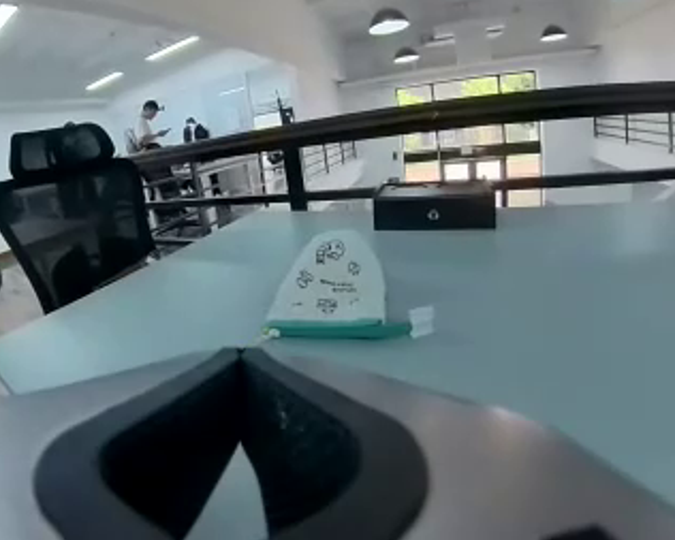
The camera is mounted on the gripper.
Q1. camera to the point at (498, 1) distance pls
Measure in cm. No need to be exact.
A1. approx. 440 cm

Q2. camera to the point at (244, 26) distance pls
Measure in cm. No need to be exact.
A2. approx. 307 cm

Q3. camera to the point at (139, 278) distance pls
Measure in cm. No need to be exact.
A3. approx. 57 cm

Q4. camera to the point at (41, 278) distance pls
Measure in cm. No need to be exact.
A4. approx. 70 cm

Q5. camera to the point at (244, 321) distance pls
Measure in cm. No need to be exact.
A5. approx. 43 cm

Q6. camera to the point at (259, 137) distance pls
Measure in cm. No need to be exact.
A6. approx. 96 cm

